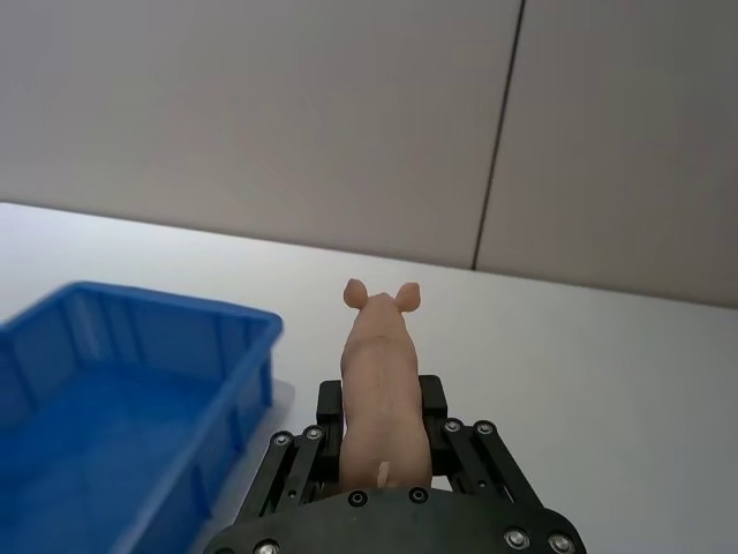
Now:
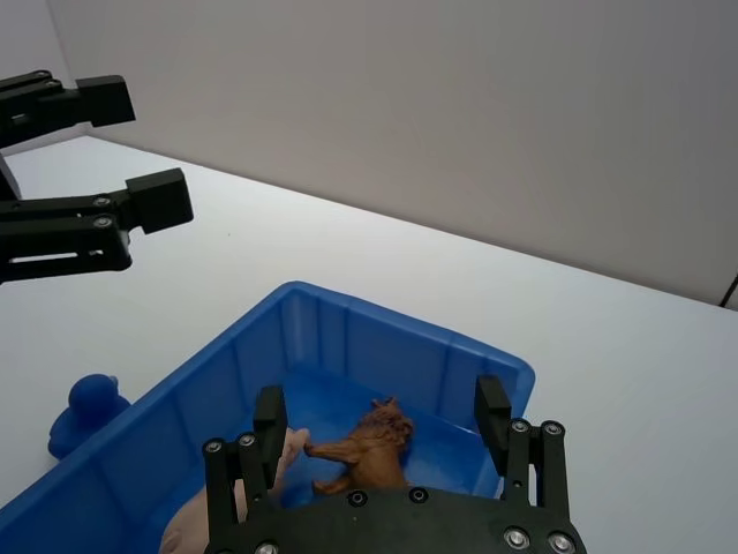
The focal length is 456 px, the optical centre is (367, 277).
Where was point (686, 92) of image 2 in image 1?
[405, 105]
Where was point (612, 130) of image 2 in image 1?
[363, 138]
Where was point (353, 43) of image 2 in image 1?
[137, 74]
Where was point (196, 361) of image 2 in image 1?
out of view
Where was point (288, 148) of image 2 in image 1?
[91, 176]
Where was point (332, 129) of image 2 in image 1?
[132, 155]
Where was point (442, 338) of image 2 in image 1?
[210, 308]
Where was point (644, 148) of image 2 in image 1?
[388, 149]
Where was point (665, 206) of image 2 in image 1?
[413, 193]
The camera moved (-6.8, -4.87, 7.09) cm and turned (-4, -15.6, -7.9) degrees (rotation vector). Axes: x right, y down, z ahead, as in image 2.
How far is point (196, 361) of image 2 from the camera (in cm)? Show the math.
Same point in image 1: out of view, so can't triangulate
Estimated depth ≈ 25.9 cm
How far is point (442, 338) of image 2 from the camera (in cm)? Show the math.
Same point in image 1: (210, 308)
Lens distortion: small
With the camera's turn undone = (210, 308) rotated by (4, 15.6, 7.9) degrees = (339, 263)
Shift in x = 339 - 442 = -103 px
Pixels from centre = 339 - 367 = -28 px
Depth = (focal length · move right - pixels from centre · move ahead) / shift = (456 · (-6.8) - (-28) · 7.09) / (-103) = (-3100.8 - (-198.52)) / (-103) = -2902.28 / (-103) = 28.2 cm
